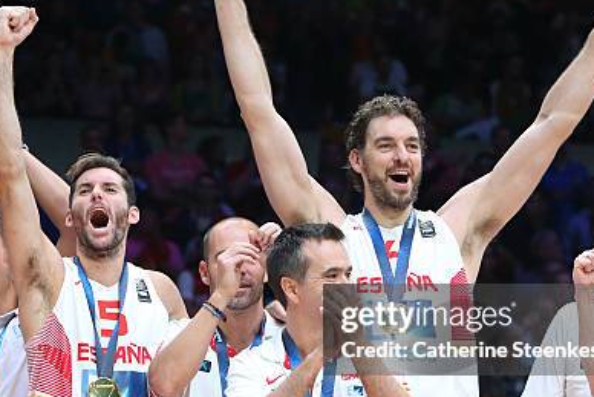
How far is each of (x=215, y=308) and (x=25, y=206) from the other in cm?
114

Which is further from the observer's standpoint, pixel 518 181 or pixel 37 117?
pixel 37 117

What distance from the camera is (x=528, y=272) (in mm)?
27330

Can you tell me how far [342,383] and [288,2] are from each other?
18.6m

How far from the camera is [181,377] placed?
13442mm

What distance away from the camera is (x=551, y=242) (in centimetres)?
2732

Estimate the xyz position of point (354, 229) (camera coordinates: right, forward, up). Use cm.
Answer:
(25, 1472, -13)

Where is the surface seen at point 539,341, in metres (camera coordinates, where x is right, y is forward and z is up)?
(1.19, 16.49, -0.70)

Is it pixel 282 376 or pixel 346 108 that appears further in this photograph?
pixel 346 108

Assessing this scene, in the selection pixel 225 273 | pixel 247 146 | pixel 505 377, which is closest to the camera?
pixel 225 273

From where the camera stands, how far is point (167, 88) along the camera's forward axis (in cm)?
2907

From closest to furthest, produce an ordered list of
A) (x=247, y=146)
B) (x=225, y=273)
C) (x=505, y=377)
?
(x=225, y=273) < (x=505, y=377) < (x=247, y=146)

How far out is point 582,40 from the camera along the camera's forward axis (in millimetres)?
33412

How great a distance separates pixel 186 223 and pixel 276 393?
1341cm

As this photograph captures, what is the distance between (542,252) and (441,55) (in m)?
4.90

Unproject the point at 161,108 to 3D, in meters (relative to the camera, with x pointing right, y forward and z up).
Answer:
(-1.14, 28.27, 0.76)

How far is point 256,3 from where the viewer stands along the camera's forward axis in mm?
31389

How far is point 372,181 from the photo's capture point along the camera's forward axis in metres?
14.7

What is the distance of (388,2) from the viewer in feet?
108

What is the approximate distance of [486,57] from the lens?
105 feet

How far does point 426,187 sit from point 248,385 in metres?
14.9

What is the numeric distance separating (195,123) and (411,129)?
1408 cm
